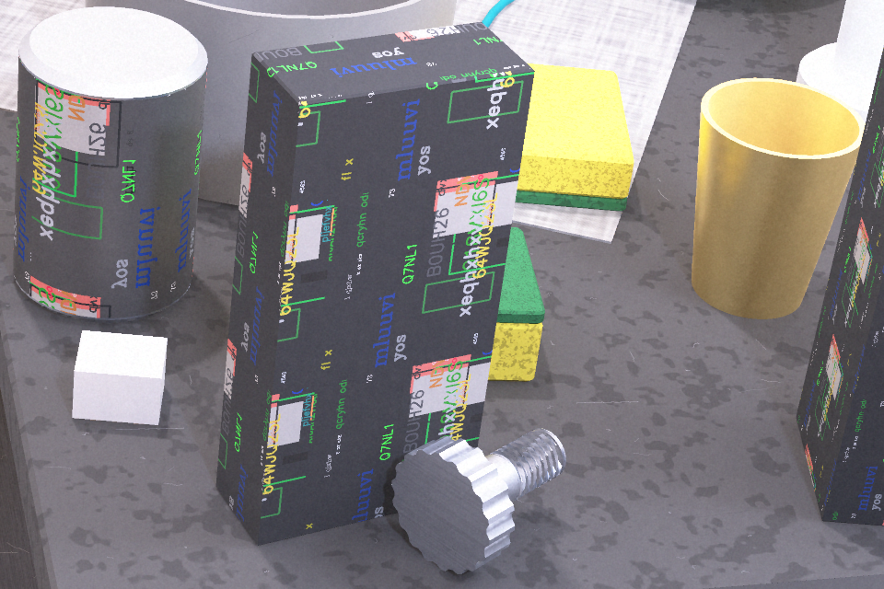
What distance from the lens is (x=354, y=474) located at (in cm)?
89.2

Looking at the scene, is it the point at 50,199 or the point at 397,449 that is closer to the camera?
the point at 397,449

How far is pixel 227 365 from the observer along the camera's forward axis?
88.3 centimetres

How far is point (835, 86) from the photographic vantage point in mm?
1179

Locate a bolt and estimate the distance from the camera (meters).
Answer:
(470,495), 0.864 meters

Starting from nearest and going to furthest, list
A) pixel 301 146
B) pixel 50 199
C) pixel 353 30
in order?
pixel 301 146 → pixel 50 199 → pixel 353 30

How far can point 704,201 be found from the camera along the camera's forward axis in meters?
1.04

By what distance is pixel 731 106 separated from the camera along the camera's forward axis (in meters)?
1.06

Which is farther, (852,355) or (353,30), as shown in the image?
(353,30)

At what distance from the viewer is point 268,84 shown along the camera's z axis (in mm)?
810

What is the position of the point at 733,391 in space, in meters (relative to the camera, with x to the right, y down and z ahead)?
(0.120, 0.040, 1.010)

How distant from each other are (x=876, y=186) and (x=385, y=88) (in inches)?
8.02

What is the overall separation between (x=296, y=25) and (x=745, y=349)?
234 mm

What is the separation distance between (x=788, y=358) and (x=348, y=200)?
11.18 inches

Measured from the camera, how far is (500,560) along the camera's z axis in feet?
2.95

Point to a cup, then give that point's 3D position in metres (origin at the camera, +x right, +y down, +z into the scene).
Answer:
(767, 191), at (0.135, -0.043, 1.017)

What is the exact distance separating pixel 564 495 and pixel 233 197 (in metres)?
0.24

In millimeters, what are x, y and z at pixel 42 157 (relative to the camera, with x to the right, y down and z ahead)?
(-156, -54, 962)

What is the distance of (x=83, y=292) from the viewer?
986mm
